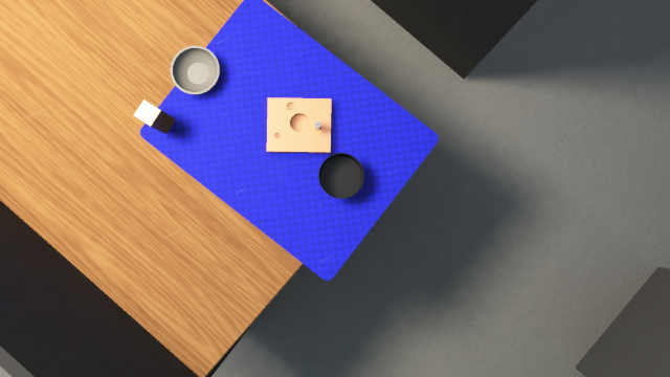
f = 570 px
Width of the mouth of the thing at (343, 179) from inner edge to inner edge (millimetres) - 91 millimetres
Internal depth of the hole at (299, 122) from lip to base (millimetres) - 16 millimetres
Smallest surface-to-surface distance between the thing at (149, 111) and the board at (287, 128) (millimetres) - 196 millimetres
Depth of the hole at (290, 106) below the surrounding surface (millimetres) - 7 millimetres
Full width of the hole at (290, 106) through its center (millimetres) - 18 millimetres
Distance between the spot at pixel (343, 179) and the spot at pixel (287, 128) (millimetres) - 160 millimetres
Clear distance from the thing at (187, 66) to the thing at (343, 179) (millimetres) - 280 millimetres
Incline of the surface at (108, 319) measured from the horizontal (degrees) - 90 deg
